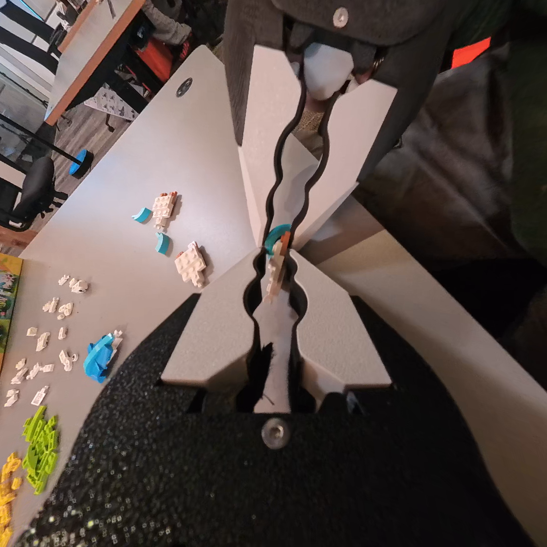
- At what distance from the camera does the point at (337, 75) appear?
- The depth is 12.0 cm.
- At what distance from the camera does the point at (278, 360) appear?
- The depth is 14.5 cm.
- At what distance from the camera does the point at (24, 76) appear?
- The depth is 443.6 cm.
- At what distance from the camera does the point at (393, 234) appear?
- The depth is 26.8 cm.
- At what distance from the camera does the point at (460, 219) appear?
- The depth is 23.6 cm.
